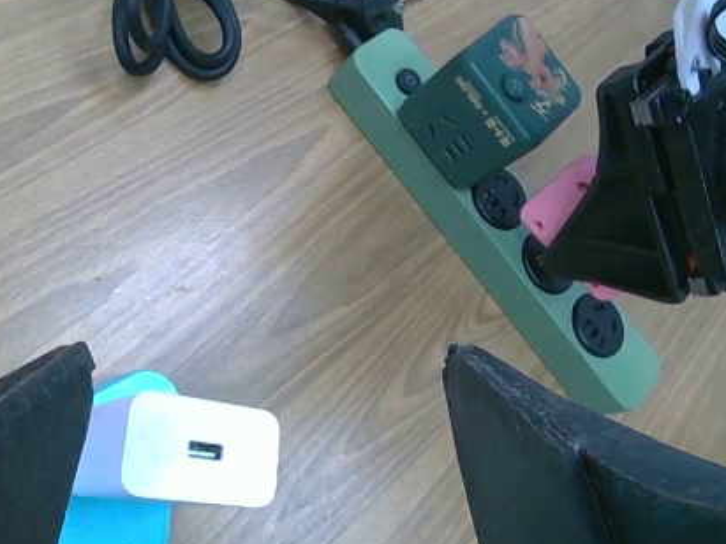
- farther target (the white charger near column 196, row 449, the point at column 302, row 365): point at column 302, row 365
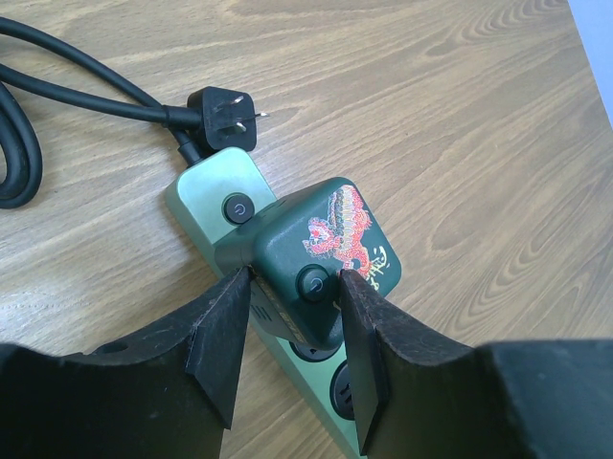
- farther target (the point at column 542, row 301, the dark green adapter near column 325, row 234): point at column 542, row 301
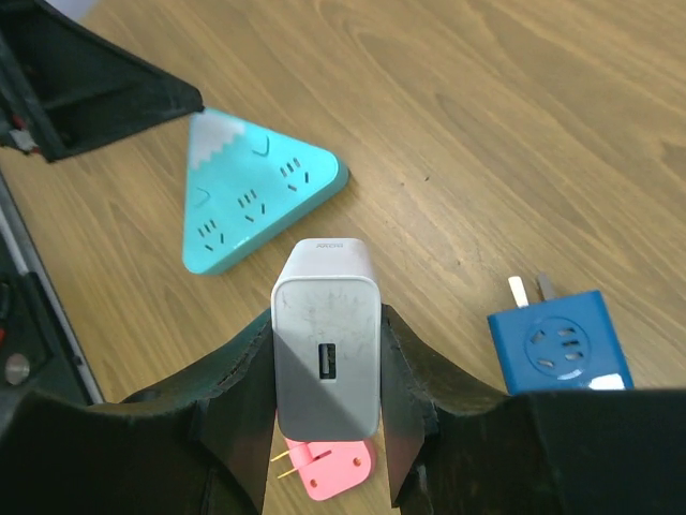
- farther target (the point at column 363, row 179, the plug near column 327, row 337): point at column 363, row 179
